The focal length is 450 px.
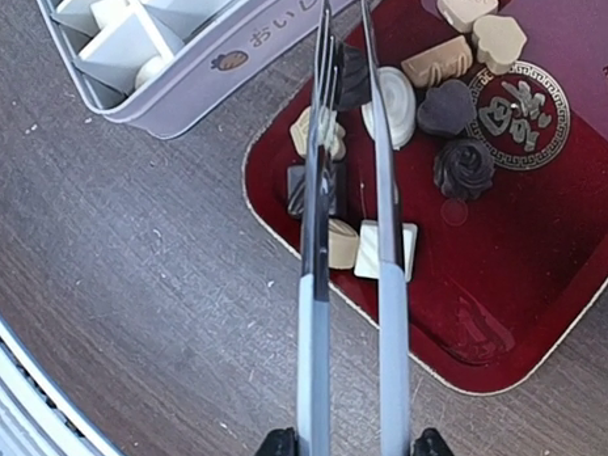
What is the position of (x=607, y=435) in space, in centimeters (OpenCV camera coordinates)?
(16.0, 11.6, 18.3)

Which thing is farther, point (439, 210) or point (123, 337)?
point (123, 337)

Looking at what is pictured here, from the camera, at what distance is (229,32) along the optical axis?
6.93 inches

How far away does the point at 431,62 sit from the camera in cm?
18.2

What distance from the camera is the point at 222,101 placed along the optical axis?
0.744ft

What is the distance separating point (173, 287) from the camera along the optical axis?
0.23 metres

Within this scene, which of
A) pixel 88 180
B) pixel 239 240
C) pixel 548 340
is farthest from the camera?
pixel 88 180

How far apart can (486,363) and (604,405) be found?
0.08 metres

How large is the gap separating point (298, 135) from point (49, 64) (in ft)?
0.63

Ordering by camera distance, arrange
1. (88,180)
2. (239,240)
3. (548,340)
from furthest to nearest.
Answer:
(88,180) > (239,240) > (548,340)

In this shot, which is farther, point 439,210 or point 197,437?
point 197,437

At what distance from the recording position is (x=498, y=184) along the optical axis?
0.20 meters

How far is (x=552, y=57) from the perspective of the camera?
0.614 ft

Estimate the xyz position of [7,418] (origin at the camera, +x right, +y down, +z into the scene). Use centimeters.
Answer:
(-22.7, 14.4, 26.5)

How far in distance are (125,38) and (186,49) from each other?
2.10 inches

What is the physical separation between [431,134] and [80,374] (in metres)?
0.25

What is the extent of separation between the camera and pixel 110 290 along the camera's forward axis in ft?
0.80

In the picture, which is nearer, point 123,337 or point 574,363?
point 574,363

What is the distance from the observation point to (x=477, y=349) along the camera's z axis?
198mm

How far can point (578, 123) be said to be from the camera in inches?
7.29

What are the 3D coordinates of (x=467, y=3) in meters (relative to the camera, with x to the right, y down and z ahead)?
(0.078, -0.109, 0.186)

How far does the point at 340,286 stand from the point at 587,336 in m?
0.13

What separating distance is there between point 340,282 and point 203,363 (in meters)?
0.09
